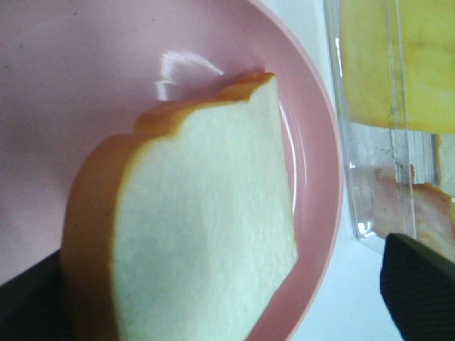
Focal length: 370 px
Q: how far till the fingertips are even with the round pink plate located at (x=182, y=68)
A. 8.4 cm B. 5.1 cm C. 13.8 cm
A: A
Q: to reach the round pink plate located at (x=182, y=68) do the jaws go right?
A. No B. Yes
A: A
